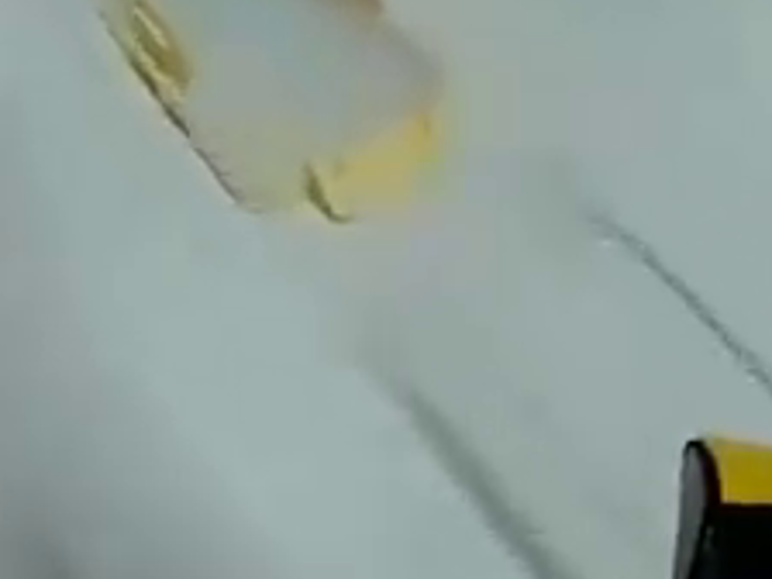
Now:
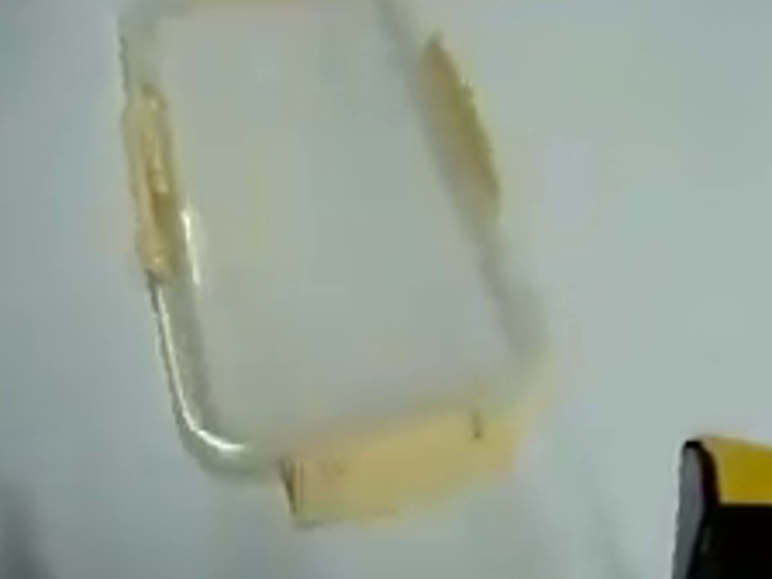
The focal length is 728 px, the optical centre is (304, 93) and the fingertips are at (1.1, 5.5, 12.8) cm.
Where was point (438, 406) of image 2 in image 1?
[390, 123]
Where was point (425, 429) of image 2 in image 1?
[388, 131]
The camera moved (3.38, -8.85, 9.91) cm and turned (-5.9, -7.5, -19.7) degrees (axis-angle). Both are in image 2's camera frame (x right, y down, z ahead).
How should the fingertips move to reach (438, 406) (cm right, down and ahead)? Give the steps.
In image 1: (390, 123)
Lens distortion: too large to triangulate
Estimated depth ≈ 19.2 cm
Right of the camera ≈ 3.8 cm
Down from the camera ≈ 8.9 cm
Offset = (right, down, depth) - fingertips = (3.8, 8.9, 19.2) - (1.1, 5.5, 12.8) = (2.7, 3.4, 6.4) cm
If I closed now, would that point be between the fingertips? no
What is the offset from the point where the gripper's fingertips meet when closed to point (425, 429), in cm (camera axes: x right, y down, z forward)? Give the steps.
In image 1: (388, 131)
Lens distortion: too large to triangulate
Estimated depth ≈ 18.7 cm
Right of the camera ≈ 3.4 cm
Down from the camera ≈ 9.4 cm
Offset = (right, down, depth) - fingertips = (3.4, 9.4, 18.7) - (1.1, 5.5, 12.8) = (2.3, 3.9, 5.9) cm
If I closed now, would that point be between the fingertips? no
